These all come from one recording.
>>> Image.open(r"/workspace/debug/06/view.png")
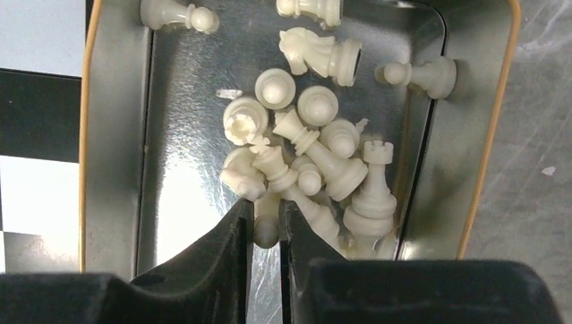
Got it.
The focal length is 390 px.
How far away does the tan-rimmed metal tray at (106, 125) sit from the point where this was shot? about 13cm
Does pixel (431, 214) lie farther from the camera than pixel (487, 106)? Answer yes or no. yes
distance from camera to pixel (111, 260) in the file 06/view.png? about 15cm
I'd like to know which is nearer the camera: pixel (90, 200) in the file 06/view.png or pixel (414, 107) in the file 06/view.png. pixel (90, 200) in the file 06/view.png
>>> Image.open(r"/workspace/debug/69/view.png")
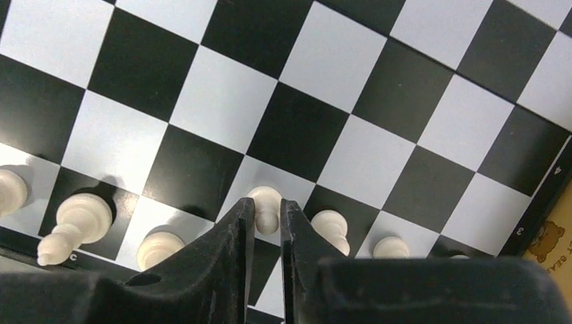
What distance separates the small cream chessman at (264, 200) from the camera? about 16cm
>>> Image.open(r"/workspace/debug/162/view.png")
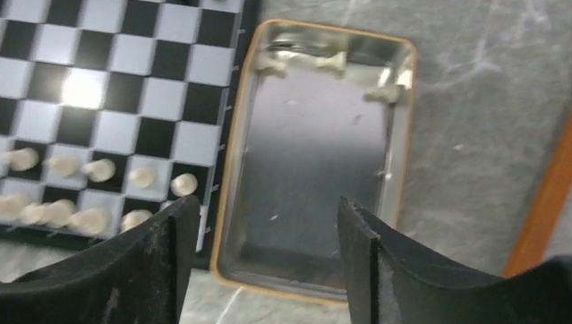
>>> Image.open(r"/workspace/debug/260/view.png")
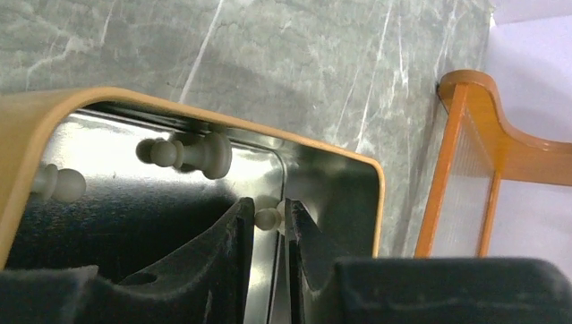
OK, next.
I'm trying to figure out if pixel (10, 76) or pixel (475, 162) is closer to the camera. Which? pixel (10, 76)
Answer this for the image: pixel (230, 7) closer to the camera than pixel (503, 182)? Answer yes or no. yes
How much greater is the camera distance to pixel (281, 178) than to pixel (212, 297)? about 9cm
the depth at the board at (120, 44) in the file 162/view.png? about 31cm
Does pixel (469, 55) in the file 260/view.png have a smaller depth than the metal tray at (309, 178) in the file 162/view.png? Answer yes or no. no
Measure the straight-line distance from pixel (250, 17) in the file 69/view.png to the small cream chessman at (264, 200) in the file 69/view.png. about 7cm
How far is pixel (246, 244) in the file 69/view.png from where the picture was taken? about 13cm
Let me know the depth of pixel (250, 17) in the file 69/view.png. about 14cm
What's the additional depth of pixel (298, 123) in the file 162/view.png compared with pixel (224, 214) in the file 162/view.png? about 5cm
